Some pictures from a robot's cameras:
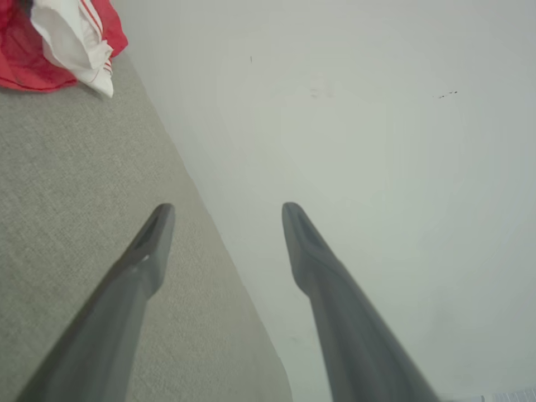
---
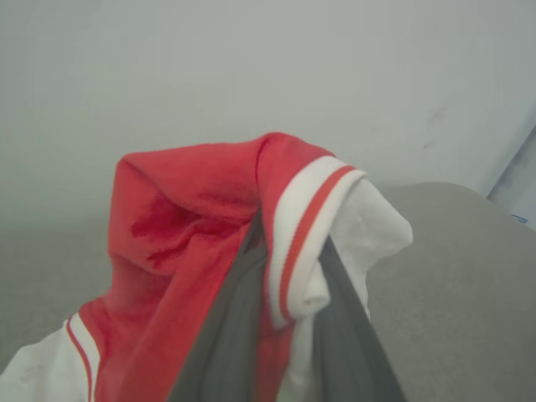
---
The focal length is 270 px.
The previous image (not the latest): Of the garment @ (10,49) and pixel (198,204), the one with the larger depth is pixel (198,204).
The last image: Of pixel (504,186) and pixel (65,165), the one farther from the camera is pixel (504,186).
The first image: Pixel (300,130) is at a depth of 23 inches.
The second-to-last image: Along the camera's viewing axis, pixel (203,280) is 14 inches out.
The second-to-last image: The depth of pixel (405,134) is 24 inches.
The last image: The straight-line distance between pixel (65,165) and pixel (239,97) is 12 inches.
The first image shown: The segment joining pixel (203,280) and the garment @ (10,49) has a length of 12 inches.
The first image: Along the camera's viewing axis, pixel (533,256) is 31 inches out.
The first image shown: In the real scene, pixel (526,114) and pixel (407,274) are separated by 18 inches, point to point.
